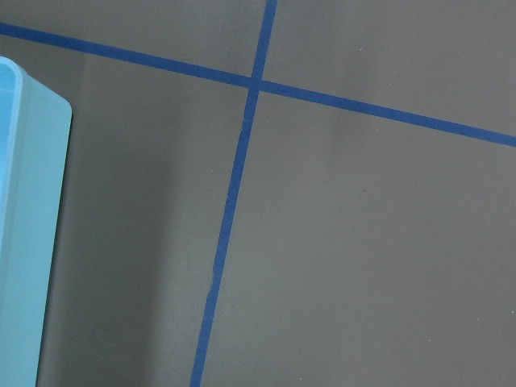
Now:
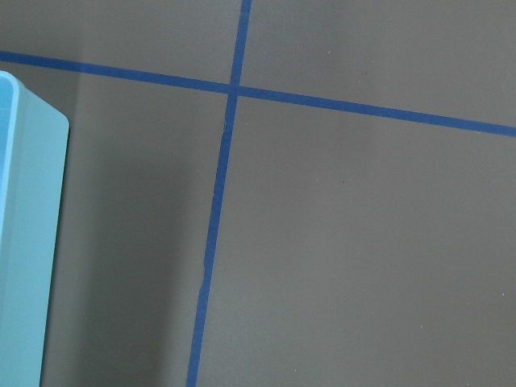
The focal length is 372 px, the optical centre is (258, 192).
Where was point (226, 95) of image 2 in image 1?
[246, 89]
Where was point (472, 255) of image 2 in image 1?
[487, 271]
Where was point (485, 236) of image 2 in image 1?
[501, 253]
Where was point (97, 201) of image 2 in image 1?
[100, 197]
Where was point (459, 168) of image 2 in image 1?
[483, 183]
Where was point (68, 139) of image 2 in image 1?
[70, 127]
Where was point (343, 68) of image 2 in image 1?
[374, 68]
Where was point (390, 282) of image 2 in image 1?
[403, 295]
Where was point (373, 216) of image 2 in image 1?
[392, 227]
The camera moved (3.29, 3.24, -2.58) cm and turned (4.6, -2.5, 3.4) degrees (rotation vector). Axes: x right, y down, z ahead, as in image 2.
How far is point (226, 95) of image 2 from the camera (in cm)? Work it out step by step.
In image 1: (246, 89)
Lens distortion: small
With the camera's turn undone = (246, 89) rotated by (-4.6, 2.5, -3.4) degrees = (257, 121)
Shift in x = 257 − 226 = 31 px
Pixels from centre = 257 − 258 = -1 px
Depth = (focal length × move right − pixels from centre × move ahead) ÷ shift = (372 × 3.29 − (-1) × (-2.58)) ÷ 31 = (1223.88 − 2.58) ÷ 31 = 1221.3 ÷ 31 = 39.4 cm
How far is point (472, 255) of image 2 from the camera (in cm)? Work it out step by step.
In image 1: (487, 271)
Lens distortion: small
With the camera's turn undone = (487, 271) rotated by (-4.6, 2.5, -3.4) degrees = (520, 291)
Shift in x = 520 − 472 = 48 px
Pixels from centre = 520 − 258 = 262 px
Depth = (focal length × move right − pixels from centre × move ahead) ÷ shift = (372 × 3.29 − 262 × (-2.58)) ÷ 48 = (1223.88 − (-675.96)) ÷ 48 = 1899.84 ÷ 48 = 39.6 cm
